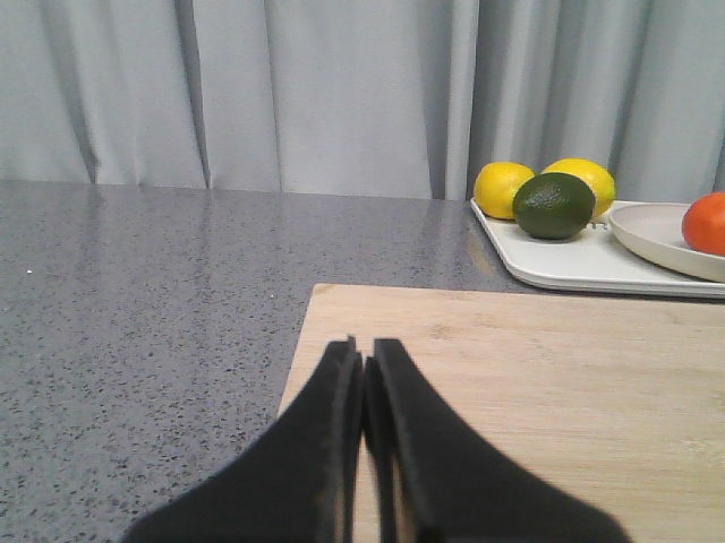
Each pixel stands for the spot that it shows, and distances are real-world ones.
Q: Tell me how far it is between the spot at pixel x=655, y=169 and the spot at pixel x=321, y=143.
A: 430 millimeters or so.
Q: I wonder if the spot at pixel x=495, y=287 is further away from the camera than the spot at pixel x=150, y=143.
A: no
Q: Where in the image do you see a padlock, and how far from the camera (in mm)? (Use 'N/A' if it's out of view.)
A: N/A
